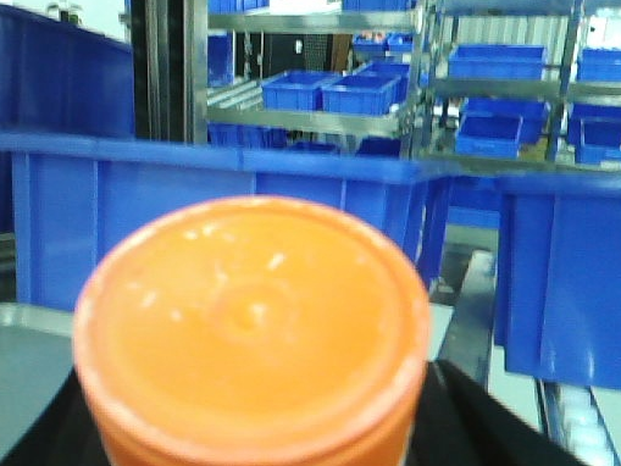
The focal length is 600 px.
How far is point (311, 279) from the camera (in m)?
0.083
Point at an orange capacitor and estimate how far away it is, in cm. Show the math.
Pixel: (250, 320)
Opposite edges: (78, 373), (426, 373)
Span in pixels = 426 - 78 = 348 px
Actual span: about 4.3 cm
Distance = focal length * actual span / span in pixels = 600 * 4.3 / 348 = 7.4 cm
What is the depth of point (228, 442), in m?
0.068
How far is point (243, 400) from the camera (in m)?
0.071
